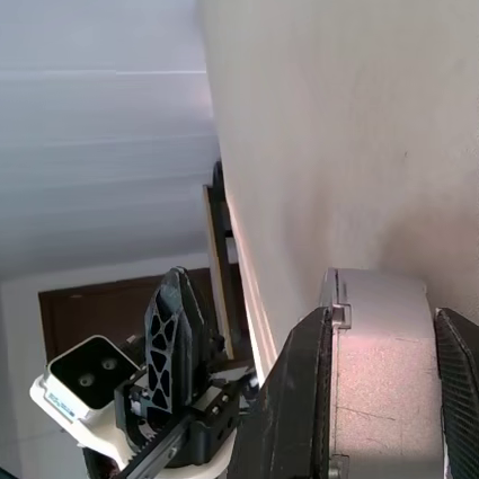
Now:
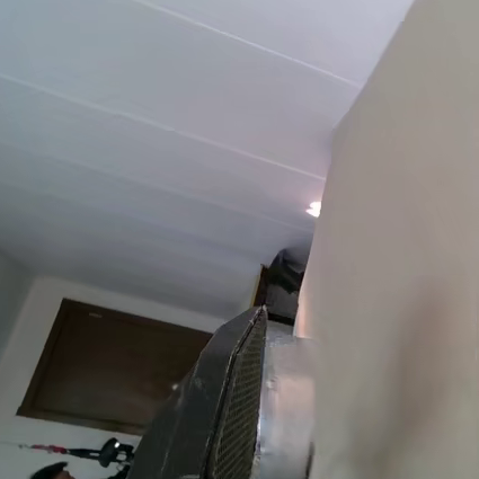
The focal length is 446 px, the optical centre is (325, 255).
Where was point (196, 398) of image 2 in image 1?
on the gripper
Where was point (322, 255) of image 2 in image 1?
[227, 149]
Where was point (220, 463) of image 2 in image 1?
on the gripper
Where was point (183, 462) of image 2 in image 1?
on the gripper
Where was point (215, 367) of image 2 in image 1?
on the gripper
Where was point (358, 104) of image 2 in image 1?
out of view
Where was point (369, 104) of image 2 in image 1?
out of view
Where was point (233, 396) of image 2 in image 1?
on the gripper
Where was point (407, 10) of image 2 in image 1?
out of view
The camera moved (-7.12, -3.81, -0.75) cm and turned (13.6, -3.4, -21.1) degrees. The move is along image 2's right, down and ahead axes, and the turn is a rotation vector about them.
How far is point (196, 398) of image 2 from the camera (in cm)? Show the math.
Match in image 1: it moves with the camera, so can't triangulate
Depth ≈ 7.4 cm
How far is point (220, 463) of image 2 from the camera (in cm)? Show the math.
Match in image 1: it moves with the camera, so can't triangulate
Depth ≈ 6.7 cm
